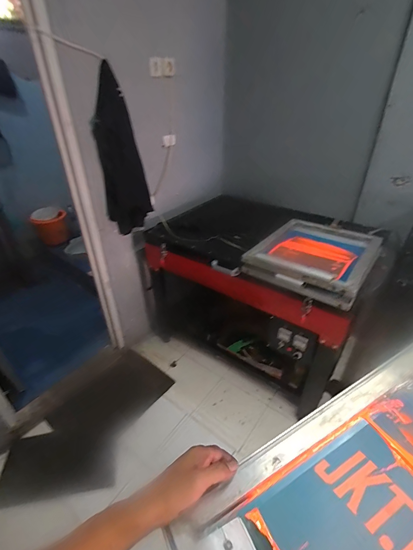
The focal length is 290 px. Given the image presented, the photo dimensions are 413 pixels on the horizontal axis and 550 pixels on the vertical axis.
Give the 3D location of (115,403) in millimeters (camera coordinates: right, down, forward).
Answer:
(-484, 683, 1523)

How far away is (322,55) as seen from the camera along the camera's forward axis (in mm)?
1411

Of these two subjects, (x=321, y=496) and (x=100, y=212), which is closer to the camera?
(x=321, y=496)

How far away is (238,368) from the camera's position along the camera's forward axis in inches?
65.05

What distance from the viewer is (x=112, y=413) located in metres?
1.49

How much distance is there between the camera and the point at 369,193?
61.21 inches

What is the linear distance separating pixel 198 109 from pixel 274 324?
4.275 ft

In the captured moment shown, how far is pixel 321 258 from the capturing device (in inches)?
45.05

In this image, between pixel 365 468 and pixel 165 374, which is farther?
pixel 165 374

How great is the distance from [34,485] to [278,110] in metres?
2.22

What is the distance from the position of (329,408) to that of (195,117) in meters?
1.63

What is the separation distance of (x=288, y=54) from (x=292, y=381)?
1.70 metres

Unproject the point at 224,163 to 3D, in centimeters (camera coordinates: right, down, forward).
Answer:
(11.1, -70.6, 181.3)

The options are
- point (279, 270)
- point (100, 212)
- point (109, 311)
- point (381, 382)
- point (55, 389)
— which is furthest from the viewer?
point (109, 311)

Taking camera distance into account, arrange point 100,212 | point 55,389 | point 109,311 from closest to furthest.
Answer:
1. point 100,212
2. point 55,389
3. point 109,311

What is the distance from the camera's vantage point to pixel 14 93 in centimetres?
217.2

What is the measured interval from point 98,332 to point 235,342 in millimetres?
861

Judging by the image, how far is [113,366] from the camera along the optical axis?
1.67m

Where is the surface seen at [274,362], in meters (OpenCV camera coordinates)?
(0.387, 0.499, 1.631)

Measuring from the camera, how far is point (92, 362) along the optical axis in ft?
5.66

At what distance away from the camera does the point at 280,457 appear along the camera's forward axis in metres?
0.40

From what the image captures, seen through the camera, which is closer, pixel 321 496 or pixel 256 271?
pixel 321 496

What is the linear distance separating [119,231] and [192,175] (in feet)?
1.95
